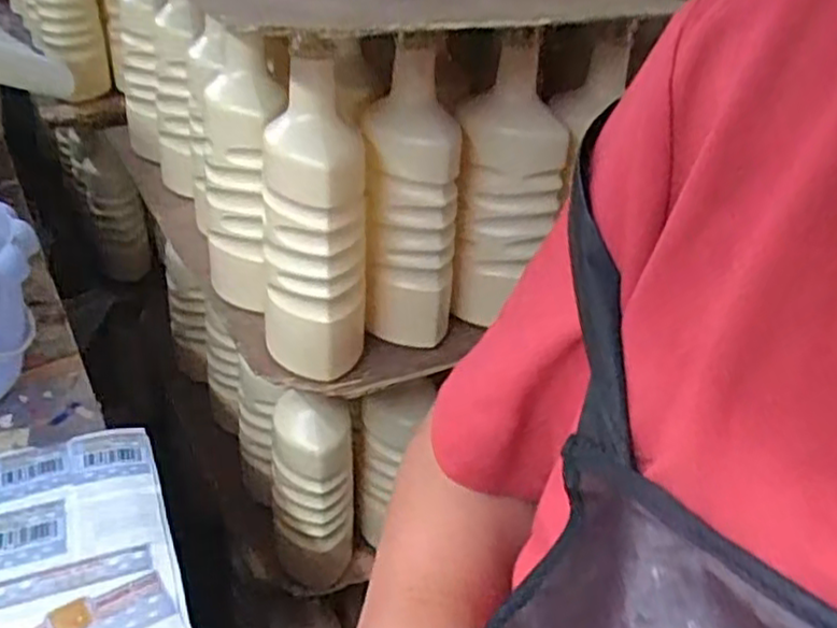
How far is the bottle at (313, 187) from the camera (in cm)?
54.4
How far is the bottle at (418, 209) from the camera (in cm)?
56.8
